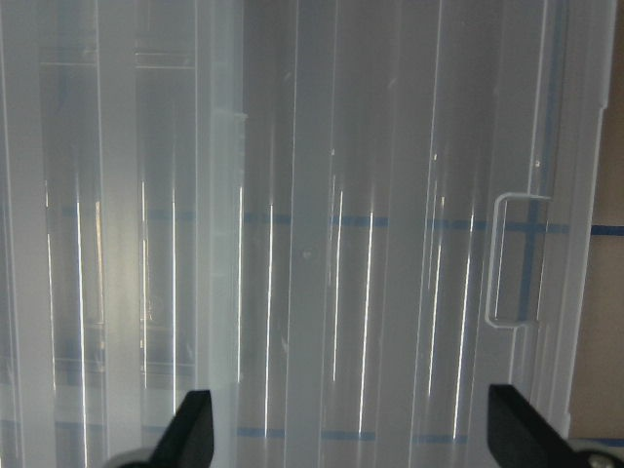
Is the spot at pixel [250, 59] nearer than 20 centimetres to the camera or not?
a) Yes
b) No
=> b)
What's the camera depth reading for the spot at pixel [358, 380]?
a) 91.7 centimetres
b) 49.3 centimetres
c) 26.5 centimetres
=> b)
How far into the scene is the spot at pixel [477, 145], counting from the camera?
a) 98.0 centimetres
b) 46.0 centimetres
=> b)
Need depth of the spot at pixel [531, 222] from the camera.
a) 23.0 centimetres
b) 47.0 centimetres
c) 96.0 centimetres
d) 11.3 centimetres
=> b)
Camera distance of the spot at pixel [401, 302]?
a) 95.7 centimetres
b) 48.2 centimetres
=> b)
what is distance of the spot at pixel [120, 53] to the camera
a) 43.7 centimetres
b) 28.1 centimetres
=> a)
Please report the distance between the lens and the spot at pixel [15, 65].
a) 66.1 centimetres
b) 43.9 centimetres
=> b)
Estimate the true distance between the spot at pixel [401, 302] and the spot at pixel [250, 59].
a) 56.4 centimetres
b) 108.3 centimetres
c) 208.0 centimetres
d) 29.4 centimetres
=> d)
